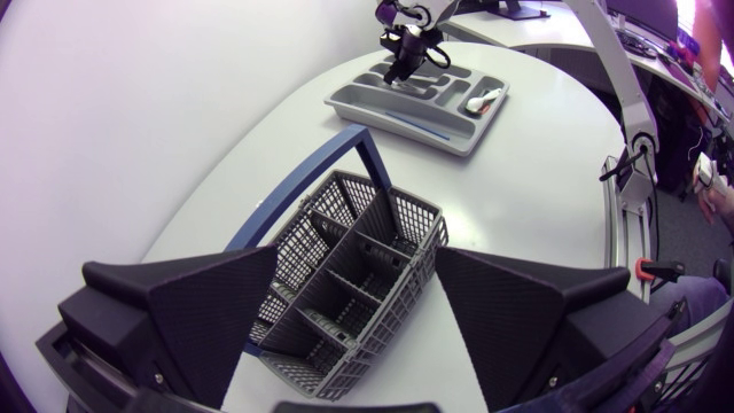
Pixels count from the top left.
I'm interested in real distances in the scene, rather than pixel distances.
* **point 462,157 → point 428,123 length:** 0.120 m
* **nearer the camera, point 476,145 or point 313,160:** point 313,160
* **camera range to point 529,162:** 0.387 m
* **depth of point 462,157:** 0.437 m
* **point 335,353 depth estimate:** 0.278 m
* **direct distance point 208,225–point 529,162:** 0.658 m
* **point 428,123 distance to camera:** 0.517 m
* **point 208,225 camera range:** 0.505 m
